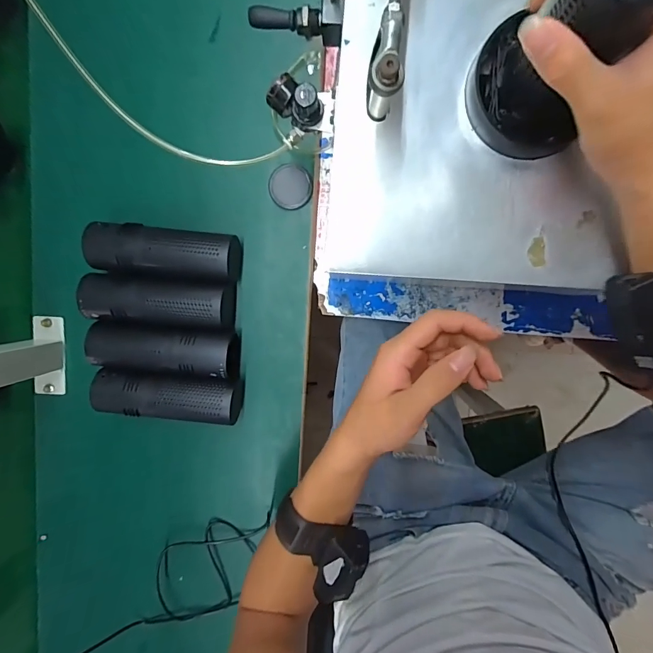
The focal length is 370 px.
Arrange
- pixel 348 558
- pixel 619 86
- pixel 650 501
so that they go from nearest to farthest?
pixel 619 86 < pixel 348 558 < pixel 650 501

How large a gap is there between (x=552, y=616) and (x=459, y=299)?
324 mm

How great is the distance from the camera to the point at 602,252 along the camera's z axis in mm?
301

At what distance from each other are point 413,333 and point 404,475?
0.238 m

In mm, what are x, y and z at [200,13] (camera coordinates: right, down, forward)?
(-145, -361, 431)

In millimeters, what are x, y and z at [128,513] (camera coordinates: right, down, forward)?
(-301, 283, 567)

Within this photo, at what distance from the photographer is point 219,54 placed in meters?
0.437

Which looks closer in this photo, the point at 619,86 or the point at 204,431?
the point at 619,86

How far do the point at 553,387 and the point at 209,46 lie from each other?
115.2 cm

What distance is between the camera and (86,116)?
45.9cm

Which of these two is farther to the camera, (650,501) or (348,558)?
(650,501)

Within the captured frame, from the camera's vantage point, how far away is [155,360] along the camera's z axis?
0.418 metres

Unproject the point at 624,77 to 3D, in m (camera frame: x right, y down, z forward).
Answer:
(0.165, -0.138, 0.207)

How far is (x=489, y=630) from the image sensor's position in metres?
0.315

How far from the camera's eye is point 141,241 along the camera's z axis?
15.91 inches

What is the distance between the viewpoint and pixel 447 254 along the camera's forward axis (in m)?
0.314

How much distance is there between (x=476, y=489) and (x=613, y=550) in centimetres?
14.9

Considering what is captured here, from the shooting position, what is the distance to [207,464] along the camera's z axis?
1.682ft

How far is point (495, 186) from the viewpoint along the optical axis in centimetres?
30.3

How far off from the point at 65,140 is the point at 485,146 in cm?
48.2

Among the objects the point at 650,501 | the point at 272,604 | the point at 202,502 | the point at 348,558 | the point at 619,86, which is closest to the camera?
the point at 619,86

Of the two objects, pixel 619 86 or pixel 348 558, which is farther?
pixel 348 558

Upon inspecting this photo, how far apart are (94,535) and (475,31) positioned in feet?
2.491
